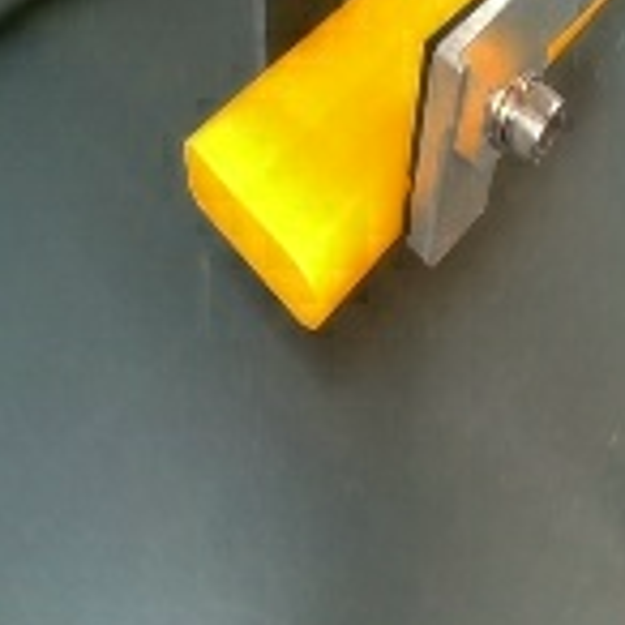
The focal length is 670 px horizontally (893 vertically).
Q: Between the spot at pixel (79, 473) and the spot at pixel (622, 122), what's closest to the camera?
A: spot at pixel (79, 473)
Q: Between the spot at pixel (507, 177) and the spot at pixel (263, 126), what's closest to the camera?
A: spot at pixel (263, 126)
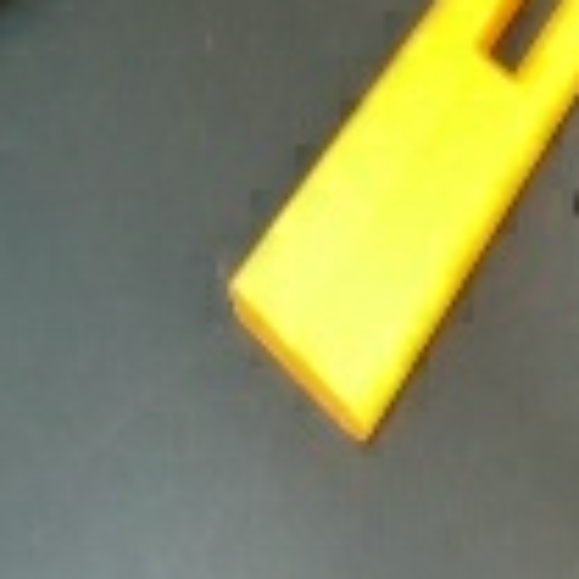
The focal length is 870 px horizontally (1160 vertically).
Q: Between the spot at pixel (108, 114) and the spot at pixel (442, 448), what's closest to the camera?
A: spot at pixel (442, 448)
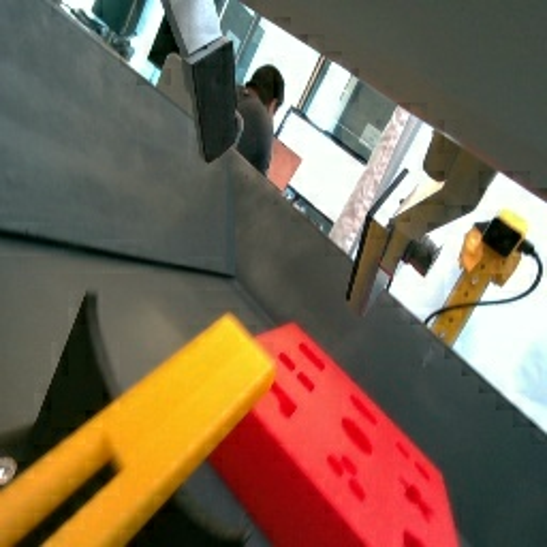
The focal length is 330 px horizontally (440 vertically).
Q: Between the spot at pixel (208, 39) and the spot at pixel (389, 509), what's closest to the camera?
A: spot at pixel (208, 39)
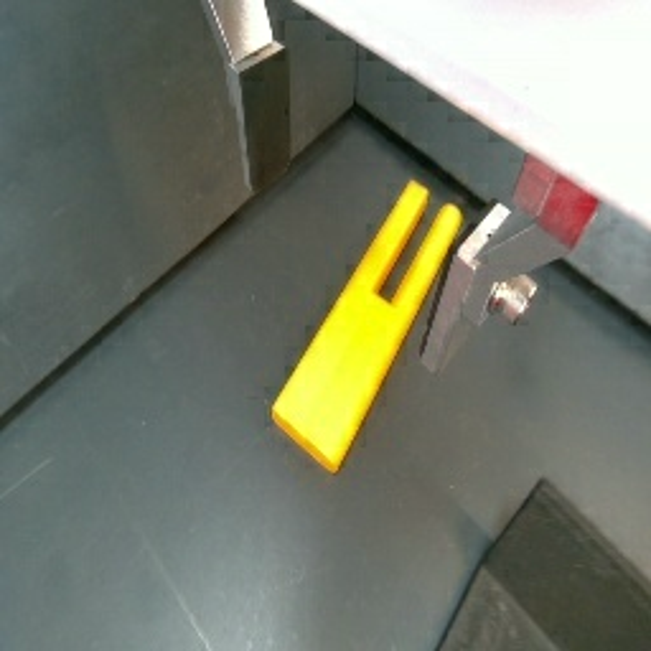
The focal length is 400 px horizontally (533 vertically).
Q: Between the spot at pixel (359, 428) and the spot at pixel (469, 57), what's closest to the camera?
A: spot at pixel (469, 57)
